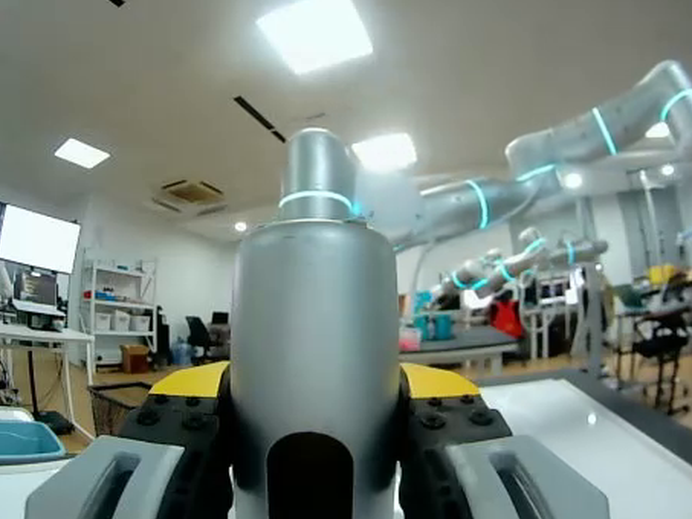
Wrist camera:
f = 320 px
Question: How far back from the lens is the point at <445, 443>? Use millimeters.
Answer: The point at <445, 443> sits about 65 millimeters away.

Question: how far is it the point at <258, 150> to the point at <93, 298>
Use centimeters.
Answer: My estimate is 293.6 centimeters.

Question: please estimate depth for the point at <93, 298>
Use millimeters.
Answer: It's roughly 3282 millimeters from the lens.

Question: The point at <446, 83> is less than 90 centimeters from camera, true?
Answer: No

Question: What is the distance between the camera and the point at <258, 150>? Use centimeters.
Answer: Depth: 317.2 centimeters.

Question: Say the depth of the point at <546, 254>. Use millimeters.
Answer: 1398 millimeters.

